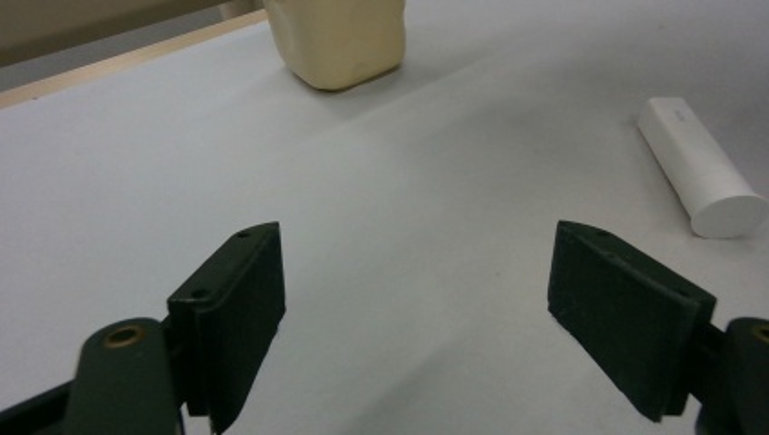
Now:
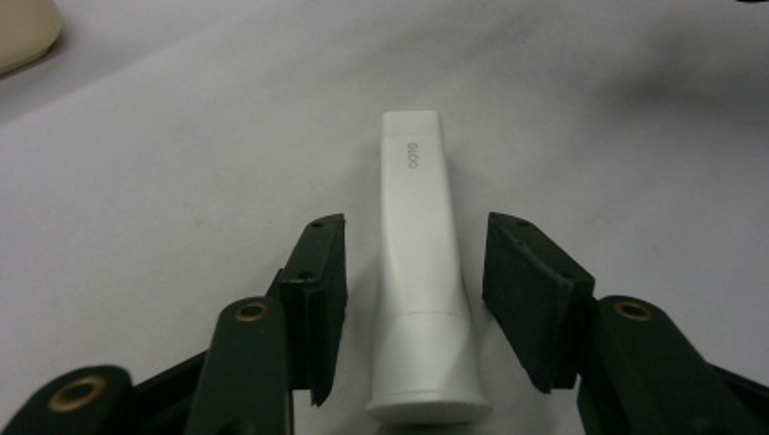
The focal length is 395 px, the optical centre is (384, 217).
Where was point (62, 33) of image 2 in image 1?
[389, 59]
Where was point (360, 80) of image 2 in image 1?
[601, 91]
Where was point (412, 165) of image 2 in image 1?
[683, 122]
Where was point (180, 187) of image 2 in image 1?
[514, 138]
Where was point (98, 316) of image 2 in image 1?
[500, 191]
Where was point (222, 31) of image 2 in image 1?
[493, 61]
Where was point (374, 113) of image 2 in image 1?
[619, 108]
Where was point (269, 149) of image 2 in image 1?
[559, 123]
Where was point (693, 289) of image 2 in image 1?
out of view
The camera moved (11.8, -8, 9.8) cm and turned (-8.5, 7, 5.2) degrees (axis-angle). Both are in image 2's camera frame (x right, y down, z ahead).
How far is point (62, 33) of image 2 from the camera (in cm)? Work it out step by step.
In image 1: (389, 59)
Lens distortion: small
With the camera's turn undone = (389, 59) rotated by (8.5, -7, -5.2) degrees = (321, -13)
Shift in x = 321 - 62 = 259 px
Pixels from centre = 321 - 384 = -63 px
Depth = (focal length * move right - pixels from centre * move ahead) / shift = (395 * 11.8 - (-63) * 9.8) / 259 = (4661 - (-617.4)) / 259 = 5278.4 / 259 = 20.4 cm
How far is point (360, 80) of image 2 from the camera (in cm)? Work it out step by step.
In image 1: (601, 91)
Lens distortion: small
With the camera's turn undone = (601, 91) rotated by (8.5, -7, -5.2) degrees = (538, 15)
Shift in x = 538 - 360 = 178 px
Pixels from centre = 538 - 384 = 154 px
Depth = (focal length * move right - pixels from centre * move ahead) / shift = (395 * 11.8 - 154 * 9.8) / 178 = (4661 - 1509.2) / 178 = 3151.8 / 178 = 17.7 cm
